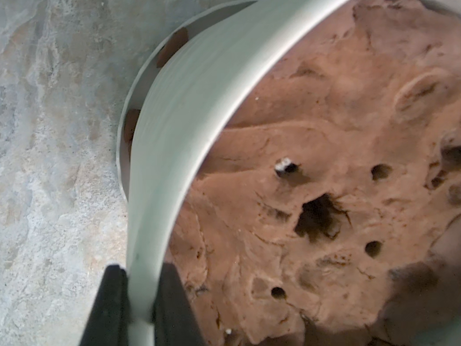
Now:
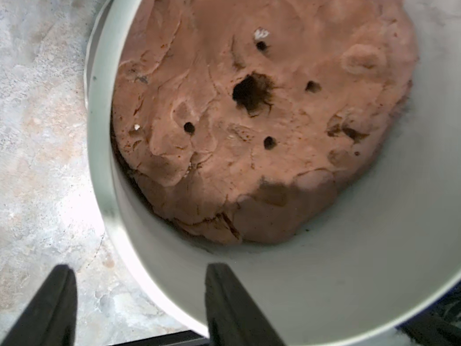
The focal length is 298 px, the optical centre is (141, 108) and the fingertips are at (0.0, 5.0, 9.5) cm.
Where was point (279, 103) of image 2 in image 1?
[354, 207]
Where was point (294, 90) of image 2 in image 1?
[361, 188]
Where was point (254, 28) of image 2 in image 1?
[272, 166]
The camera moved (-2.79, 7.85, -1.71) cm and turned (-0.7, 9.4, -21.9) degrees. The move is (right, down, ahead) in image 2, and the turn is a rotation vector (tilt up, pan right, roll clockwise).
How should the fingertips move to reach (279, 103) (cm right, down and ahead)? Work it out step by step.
Match in image 1: (354, 207)
Lens distortion: small
With the camera's turn undone = (354, 207) rotated by (0.7, -9.4, 21.9) degrees = (242, 252)
Parallax in y = 252 - 103 = 149 px
Pixels from centre = 252 - 108 = 144 px
Depth = (focal length × move down - pixels from centre × move ahead) / parallax = (298 × 7.85 - 144 × (-1.71)) / 149 = (2339.3 - (-246.24)) / 149 = 2585.54 / 149 = 17.4 cm
Right of the camera = (x - centre x) × depth / focal length = (279 - 141) × 17.4 / 298 = 8.1 cm
Down from the camera = (y - centre y) × depth / focal length = (103 - 108) × 17.4 / 298 = -0.3 cm
Offset = (right, down, depth) - fingertips = (8.1, -0.3, 17.4) - (0.0, 5.0, 9.5) = (8.1, -5.3, 7.9) cm
Between the fingers? no
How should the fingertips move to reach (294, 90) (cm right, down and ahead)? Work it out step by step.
Match in image 1: (361, 188)
Lens distortion: small
With the camera's turn undone = (361, 188) rotated by (0.7, -9.4, 21.9) degrees = (254, 238)
Parallax in y = 238 - 90 = 148 px
Pixels from centre = 238 - 108 = 130 px
Depth = (focal length × move down - pixels from centre × move ahead) / parallax = (298 × 7.85 - 130 × (-1.71)) / 148 = (2339.3 - (-222.3)) / 148 = 2561.6 / 148 = 17.3 cm
Right of the camera = (x - centre x) × depth / focal length = (294 - 141) × 17.3 / 298 = 8.9 cm
Down from the camera = (y - centre y) × depth / focal length = (90 - 108) × 17.3 / 298 = -1.0 cm
Offset = (right, down, depth) - fingertips = (8.9, -1.0, 17.3) - (0.0, 5.0, 9.5) = (8.9, -6.0, 7.8) cm
Between the fingers? no
